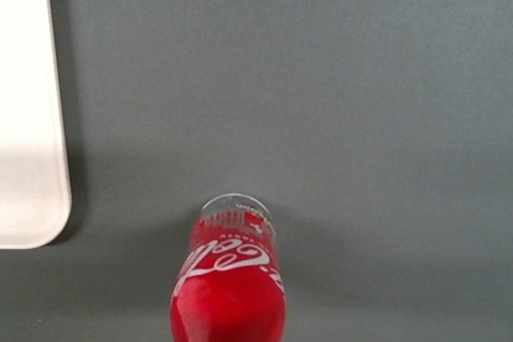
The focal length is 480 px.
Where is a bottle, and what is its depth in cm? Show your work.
Position in the image: (228, 321)
Edge pixels: (172, 337), (281, 337)
Size in pixels = 281 - 172 = 109 px
Real size ≈ 4.2 cm
Depth = focal length × real size / size in pixels = 480 × 4.2 / 109 = 18.5 cm
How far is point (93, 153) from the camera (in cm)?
29.5
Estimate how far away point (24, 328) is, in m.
0.332
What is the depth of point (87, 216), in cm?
30.7
